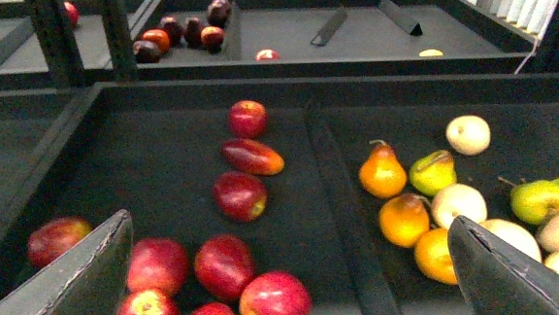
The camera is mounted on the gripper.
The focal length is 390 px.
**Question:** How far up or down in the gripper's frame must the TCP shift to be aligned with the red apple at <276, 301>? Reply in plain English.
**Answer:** In the tool frame, the vertical correction needed to align with the red apple at <276, 301> is 13 in down.

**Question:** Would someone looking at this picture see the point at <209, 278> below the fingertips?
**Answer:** Yes.

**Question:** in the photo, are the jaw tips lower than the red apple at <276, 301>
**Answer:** No.

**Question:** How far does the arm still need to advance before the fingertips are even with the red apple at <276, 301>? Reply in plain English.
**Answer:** Ignoring sideways offset, the red apple at <276, 301> is ahead of the fingertips along the gripper's pointing direction by 9 in.

